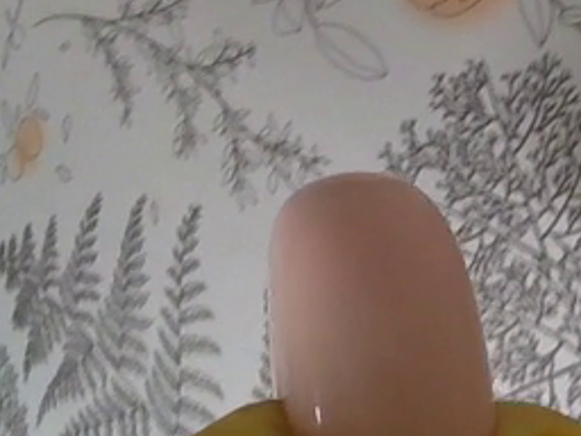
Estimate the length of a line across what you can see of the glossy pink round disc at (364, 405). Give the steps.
True size: about 2.0 cm
Endpoints: (287, 417), (491, 386)
Size in pixels = sqrt((491 - 287)^2 + (417 - 386)^2) = 206 px
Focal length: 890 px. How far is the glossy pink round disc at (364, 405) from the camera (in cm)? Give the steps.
Distance from the camera = focal length * true size / size in pixels = 890 * 2.0 / 206 = 8.6 cm
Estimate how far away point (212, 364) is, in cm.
20.3
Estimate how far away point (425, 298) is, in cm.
8.4
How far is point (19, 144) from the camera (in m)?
0.254
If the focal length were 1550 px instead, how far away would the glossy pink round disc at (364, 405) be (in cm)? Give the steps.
Distance from the camera = focal length * true size / size in pixels = 1550 * 2.0 / 206 = 15.0 cm
